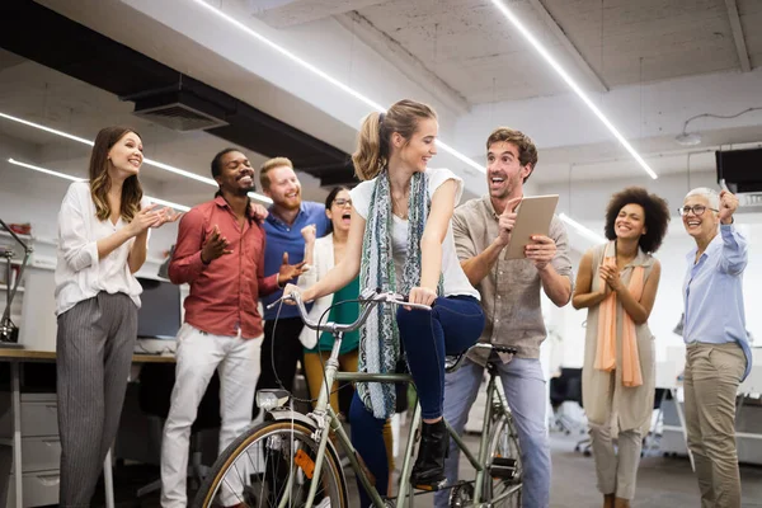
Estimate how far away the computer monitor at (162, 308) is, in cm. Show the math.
Edges: (158, 279), (158, 338)
Real size: about 35.1 cm
Apparent size = 338 - 279 = 59 px
Focal length: about 710 px
Depth = focal length * real size / apparent size = 710 * 35.1 / 59 = 422.4 cm
